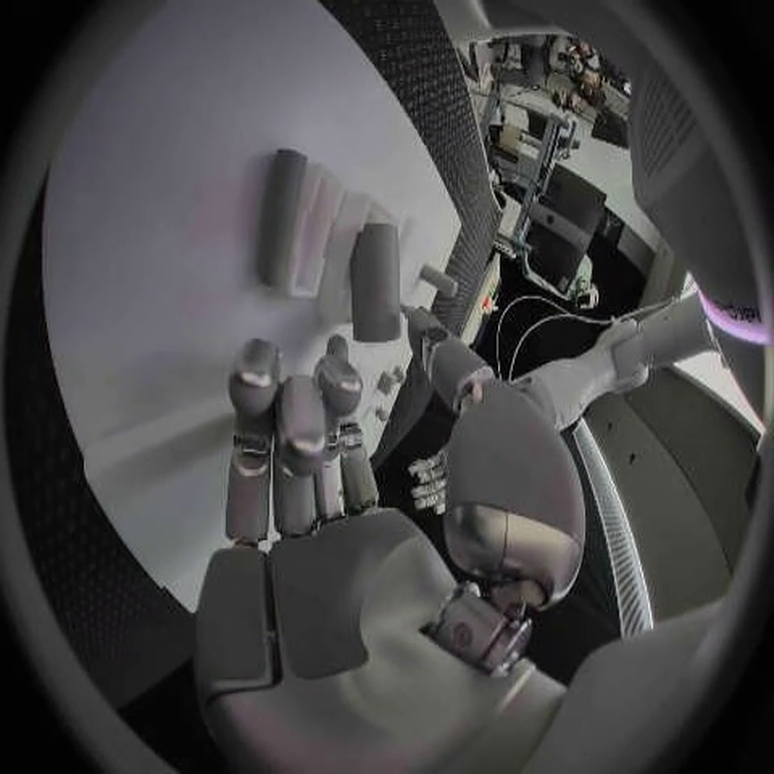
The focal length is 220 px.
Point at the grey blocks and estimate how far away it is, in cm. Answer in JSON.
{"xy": [376, 276], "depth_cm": 12.3}
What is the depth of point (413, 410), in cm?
59.0
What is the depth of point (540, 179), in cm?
74.7
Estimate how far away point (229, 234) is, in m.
0.073
